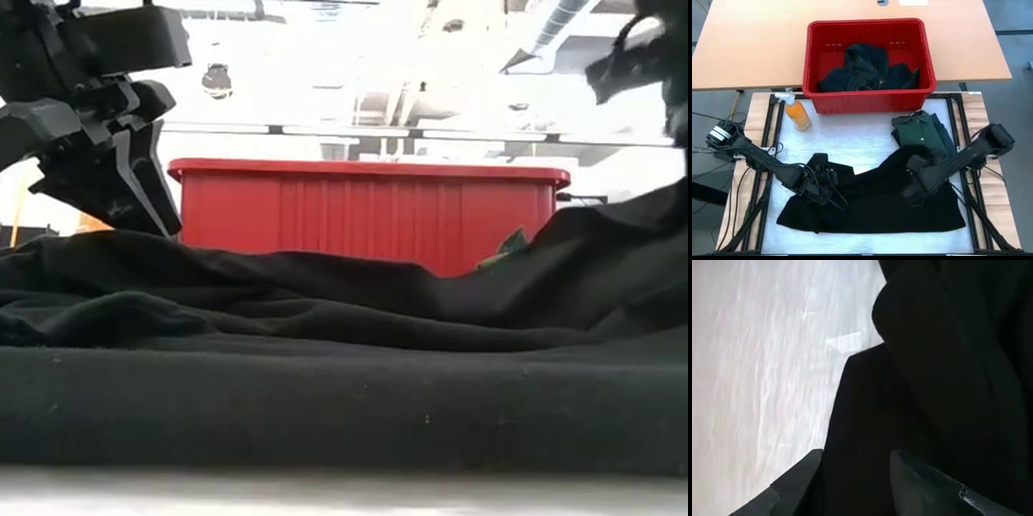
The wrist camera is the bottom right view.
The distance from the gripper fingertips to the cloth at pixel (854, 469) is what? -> 2.9 inches
